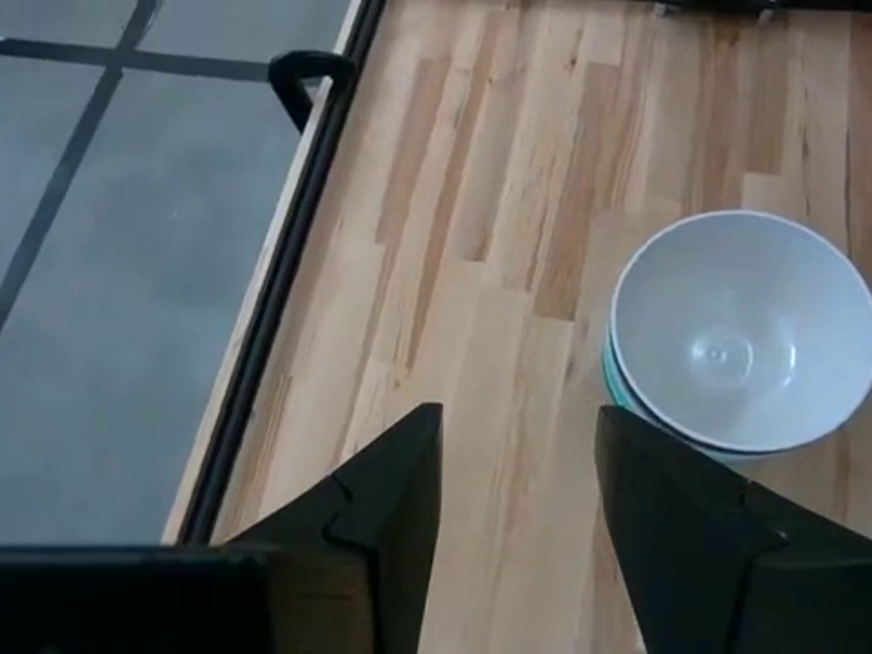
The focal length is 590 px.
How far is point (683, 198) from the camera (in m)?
0.554
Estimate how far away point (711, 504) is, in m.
0.069
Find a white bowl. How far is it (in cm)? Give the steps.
Pixel: (745, 318)
Edges: (745, 211), (745, 451)
Size in pixels = 451 − 211 = 240 px
Actual size ≈ 14.6 cm
Distance from the camera = focal length × actual size ÷ size in pixels = 590 × 14.6 ÷ 240 = 35.9 cm
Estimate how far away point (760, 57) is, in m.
0.594
